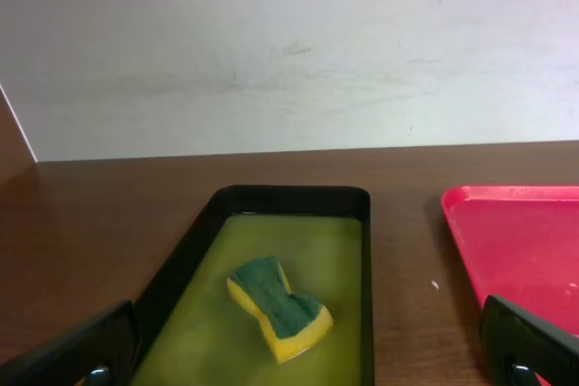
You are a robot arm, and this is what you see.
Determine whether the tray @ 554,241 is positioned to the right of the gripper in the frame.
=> Yes
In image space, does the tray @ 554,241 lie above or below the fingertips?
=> Above
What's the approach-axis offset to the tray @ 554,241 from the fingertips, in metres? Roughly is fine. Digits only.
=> 0.24
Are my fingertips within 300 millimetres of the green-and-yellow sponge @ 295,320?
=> Yes
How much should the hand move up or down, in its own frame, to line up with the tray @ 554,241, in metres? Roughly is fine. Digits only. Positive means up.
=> -0.14
